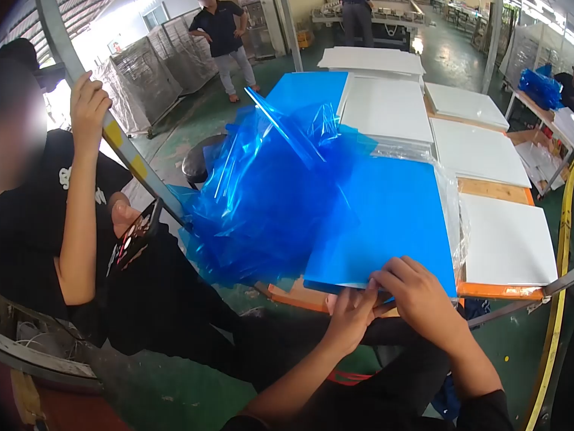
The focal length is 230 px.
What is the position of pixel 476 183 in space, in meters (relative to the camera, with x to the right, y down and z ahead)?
(0.531, -0.095, 0.483)

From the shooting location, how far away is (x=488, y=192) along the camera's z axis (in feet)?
1.548

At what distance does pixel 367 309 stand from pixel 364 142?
0.354m

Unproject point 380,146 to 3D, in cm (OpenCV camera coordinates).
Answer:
(22.7, -17.0, 51.6)

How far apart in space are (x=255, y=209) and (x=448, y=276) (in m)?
0.362

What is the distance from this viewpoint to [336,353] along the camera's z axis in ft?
0.965

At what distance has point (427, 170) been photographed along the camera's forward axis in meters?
0.468

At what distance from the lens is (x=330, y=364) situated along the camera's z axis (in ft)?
0.976

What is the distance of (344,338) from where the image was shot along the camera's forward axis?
0.950ft

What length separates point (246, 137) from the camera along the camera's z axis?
0.476 metres

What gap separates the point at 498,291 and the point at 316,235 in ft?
1.534

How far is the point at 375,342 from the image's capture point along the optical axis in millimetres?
764

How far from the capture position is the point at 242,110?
522mm

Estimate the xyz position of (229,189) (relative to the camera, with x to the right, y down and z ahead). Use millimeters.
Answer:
(-116, -52, 453)

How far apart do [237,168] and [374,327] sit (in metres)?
0.733

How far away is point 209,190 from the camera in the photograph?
0.481 metres
